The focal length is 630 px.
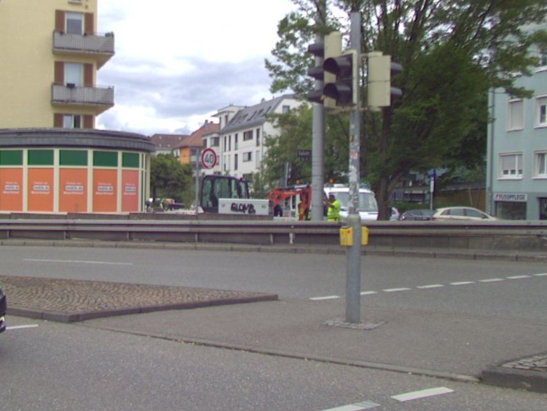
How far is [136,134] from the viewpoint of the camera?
75.3 ft

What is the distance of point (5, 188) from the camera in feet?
69.1

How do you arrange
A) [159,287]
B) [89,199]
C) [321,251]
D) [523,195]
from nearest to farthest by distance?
[159,287] < [321,251] < [89,199] < [523,195]

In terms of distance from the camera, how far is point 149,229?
56.8ft

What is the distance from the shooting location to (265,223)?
646 inches

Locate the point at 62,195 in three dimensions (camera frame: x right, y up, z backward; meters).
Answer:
(-7.22, 0.33, -20.90)

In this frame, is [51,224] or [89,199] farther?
[89,199]

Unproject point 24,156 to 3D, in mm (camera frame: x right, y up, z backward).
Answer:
(-8593, 1636, -20831)

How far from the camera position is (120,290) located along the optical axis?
8.65m

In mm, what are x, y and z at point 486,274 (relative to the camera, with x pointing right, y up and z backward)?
(3694, -1183, -12108)

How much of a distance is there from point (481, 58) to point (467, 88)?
104 inches

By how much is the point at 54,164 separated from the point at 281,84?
818 cm

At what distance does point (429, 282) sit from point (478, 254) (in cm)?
382

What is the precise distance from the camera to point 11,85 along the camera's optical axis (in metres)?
33.6

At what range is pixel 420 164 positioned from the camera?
1648 centimetres

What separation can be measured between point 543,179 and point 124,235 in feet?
98.0

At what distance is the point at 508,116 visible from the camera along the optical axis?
42.7 meters

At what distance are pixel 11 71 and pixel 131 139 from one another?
15.6 meters

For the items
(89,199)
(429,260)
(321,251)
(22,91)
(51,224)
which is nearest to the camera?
(429,260)

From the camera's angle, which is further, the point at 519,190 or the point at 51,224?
the point at 519,190

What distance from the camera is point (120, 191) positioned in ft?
72.4

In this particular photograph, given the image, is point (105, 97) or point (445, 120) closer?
point (445, 120)

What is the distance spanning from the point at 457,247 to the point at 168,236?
727 cm
